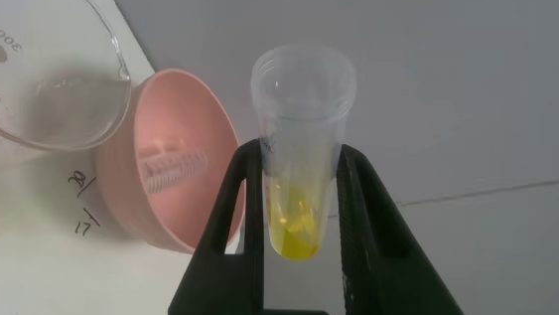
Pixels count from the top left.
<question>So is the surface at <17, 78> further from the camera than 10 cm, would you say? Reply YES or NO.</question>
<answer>YES.</answer>
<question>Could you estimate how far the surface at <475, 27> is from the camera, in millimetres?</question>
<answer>From the viewpoint of this photo, the surface at <475, 27> is 286 mm away.</answer>
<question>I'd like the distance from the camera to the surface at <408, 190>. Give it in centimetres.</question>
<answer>The camera is separated from the surface at <408, 190> by 39.1 cm.</answer>
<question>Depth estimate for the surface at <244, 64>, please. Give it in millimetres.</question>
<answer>The surface at <244, 64> is at a depth of 328 mm.</answer>
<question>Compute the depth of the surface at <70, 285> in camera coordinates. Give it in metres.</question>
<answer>The surface at <70, 285> sits 0.206 m from the camera.</answer>
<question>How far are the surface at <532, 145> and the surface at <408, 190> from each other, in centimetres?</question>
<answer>As the crow flies, the surface at <532, 145> to the surface at <408, 190> is 13.1 cm.</answer>
